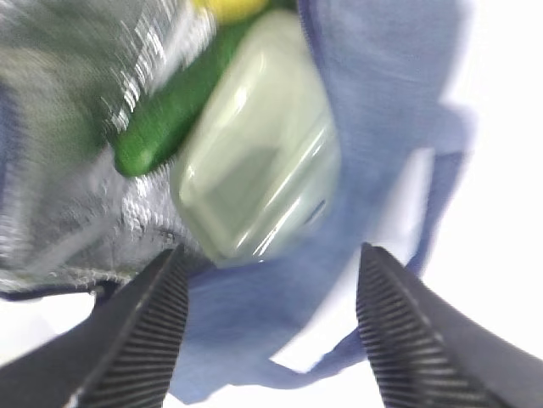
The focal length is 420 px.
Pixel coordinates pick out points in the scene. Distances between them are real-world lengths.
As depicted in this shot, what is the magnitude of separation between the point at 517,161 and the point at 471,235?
0.135 ft

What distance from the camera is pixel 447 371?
0.066 metres

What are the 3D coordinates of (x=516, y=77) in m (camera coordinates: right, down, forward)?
(0.115, -0.052, 0.199)

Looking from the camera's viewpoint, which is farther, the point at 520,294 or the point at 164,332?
the point at 520,294

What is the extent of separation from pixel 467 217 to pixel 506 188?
0.86 inches

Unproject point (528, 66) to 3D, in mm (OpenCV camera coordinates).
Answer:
(119, -57, 197)

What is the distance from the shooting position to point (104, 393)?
0.065 m

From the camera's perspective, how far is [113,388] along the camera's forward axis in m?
0.068

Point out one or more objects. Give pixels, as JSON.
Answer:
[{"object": "lunch box", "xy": [259, 170]}, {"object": "lemon", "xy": [232, 8]}, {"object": "dark green cucumber", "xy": [165, 123]}]

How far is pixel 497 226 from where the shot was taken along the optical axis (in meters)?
0.201

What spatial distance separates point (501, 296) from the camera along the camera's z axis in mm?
199

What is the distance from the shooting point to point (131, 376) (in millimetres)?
78

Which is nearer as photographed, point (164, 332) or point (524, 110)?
point (164, 332)

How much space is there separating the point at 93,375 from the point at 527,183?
19.7cm

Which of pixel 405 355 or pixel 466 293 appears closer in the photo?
pixel 405 355

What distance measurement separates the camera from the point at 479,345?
7.2cm

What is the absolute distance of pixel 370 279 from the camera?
10.6 cm
